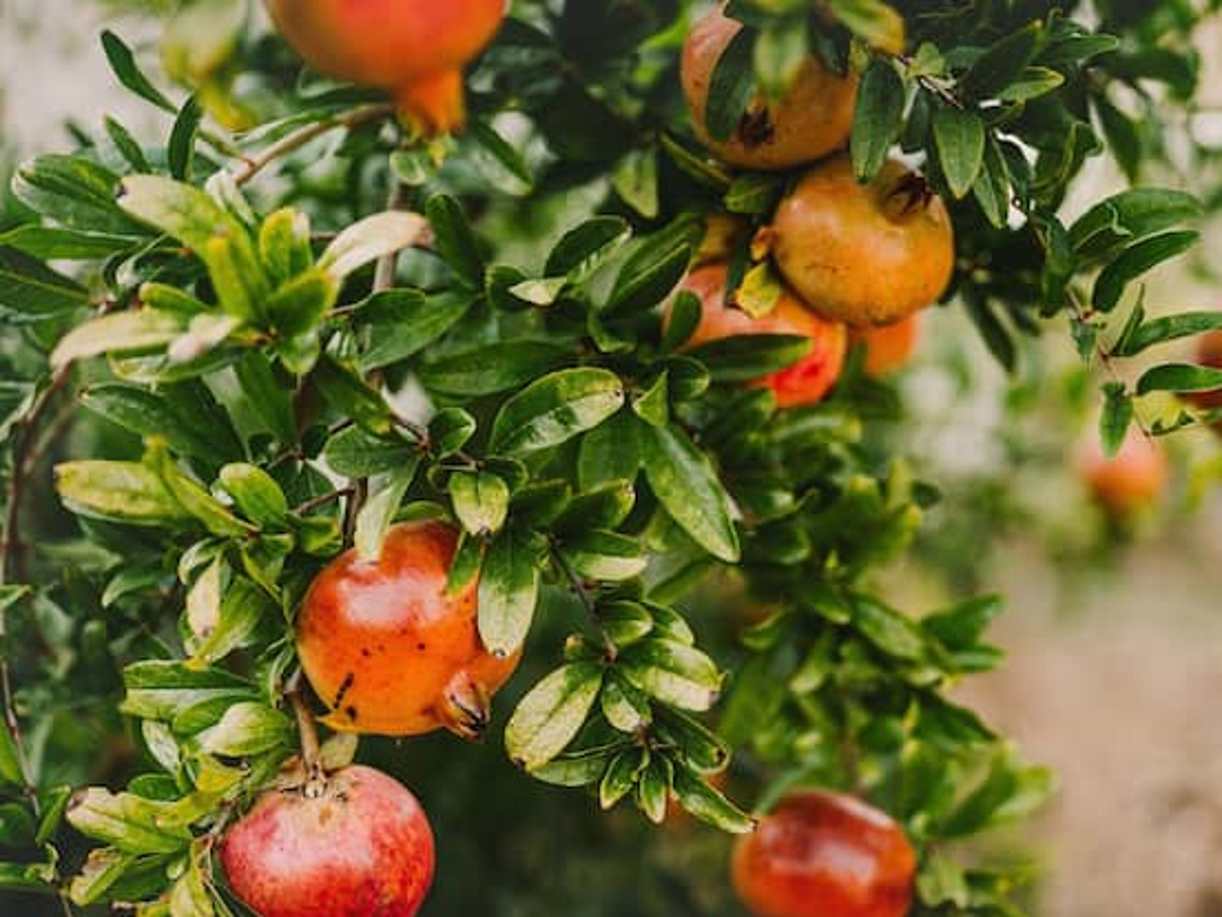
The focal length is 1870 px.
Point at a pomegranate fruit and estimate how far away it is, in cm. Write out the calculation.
Pixel: (399, 641)
Edge pixels: (348, 550), (470, 738)
Apparent size = sqrt((470 - 348)**2 + (738 - 550)**2) = 224 px
True size ~ 7.7 cm
Depth = focal length * true size / apparent size = 1870 * 7.7 / 224 = 64.3 cm
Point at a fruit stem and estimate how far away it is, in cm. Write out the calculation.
Pixel: (308, 740)
Edge pixels: (295, 676), (319, 796)
Apparent size = sqrt((319 - 295)**2 + (796 - 676)**2) = 122 px
True size ~ 4.3 cm
Depth = focal length * true size / apparent size = 1870 * 4.3 / 122 = 65.9 cm
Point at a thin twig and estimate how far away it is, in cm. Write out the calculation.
Pixel: (16, 565)
Edge pixels: (34, 814), (65, 366)
Apparent size = sqrt((65 - 34)**2 + (814 - 366)**2) = 449 px
True size ~ 17.9 cm
Depth = focal length * true size / apparent size = 1870 * 17.9 / 449 = 74.6 cm
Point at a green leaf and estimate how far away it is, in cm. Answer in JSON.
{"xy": [1183, 328], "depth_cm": 68.2}
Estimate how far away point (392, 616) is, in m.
0.629
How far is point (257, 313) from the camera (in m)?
0.598
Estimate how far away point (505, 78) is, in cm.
79.5
